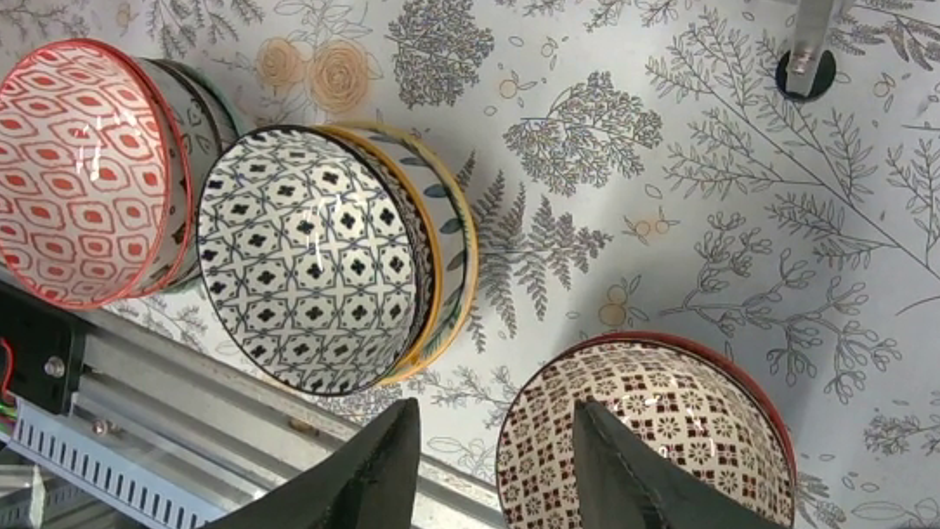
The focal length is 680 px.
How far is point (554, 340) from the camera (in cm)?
34.2
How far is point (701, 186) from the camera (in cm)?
30.9
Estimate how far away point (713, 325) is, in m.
0.315
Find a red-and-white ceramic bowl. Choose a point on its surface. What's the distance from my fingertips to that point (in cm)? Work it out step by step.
Where the fingertips would meet: at (495, 405), depth ≈ 14.9 cm
Red-and-white ceramic bowl: at (73, 143), depth ≈ 34.3 cm
Ahead = object depth - fingertip depth = 34.3 - 14.9 = 19.4 cm
Right of the fingertips ≈ -21.7 cm
Down from the fingertips ≈ -10.9 cm
Straight-line distance = √(ahead² + right² + down²) = √(19.4² + (-21.7)² + (-10.9)²) = 31.1 cm
